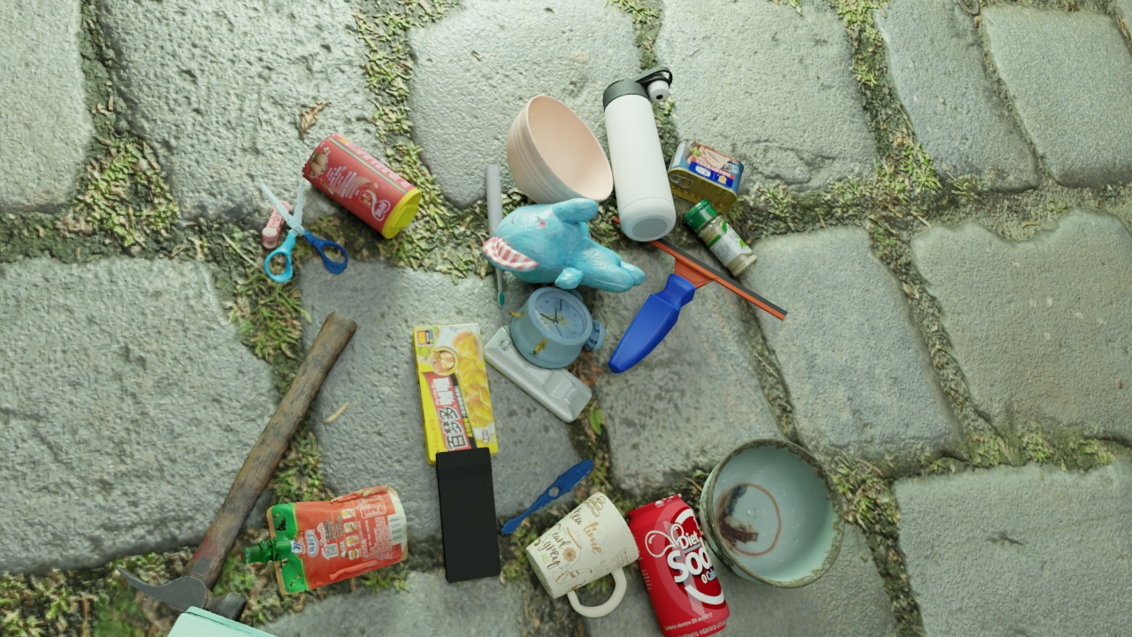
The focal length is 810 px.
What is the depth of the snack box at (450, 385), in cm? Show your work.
Edges: (447, 325), (462, 450)
Actual size ≈ 13.9 cm
Size in the image = √((462 - 447)² + (450 - 325)²) = 126 px
Distance = focal length × actual size / size in the image = 810 × 13.9 / 126 = 89.4 cm
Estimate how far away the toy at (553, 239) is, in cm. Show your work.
Edges: (488, 260), (642, 271)
Actual size ≈ 17.6 cm
Size in the image = √((642 - 488)² + (271 - 260)²) = 154 px
Distance = focal length × actual size / size in the image = 810 × 17.6 / 154 = 92.6 cm
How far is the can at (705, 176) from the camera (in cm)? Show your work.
Edges: (670, 162), (737, 190)
Actual size ≈ 9.7 cm
Size in the image = √((737 - 670)² + (190 - 162)²) = 73 px
Distance = focal length × actual size / size in the image = 810 × 9.7 / 73 = 107.6 cm
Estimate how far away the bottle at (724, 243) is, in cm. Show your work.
Edges: (692, 207), (748, 268)
Actual size ≈ 10.8 cm
Size in the image = √((748 - 692)² + (268 - 207)²) = 83 px
Distance = focal length × actual size / size in the image = 810 × 10.8 / 83 = 105.4 cm
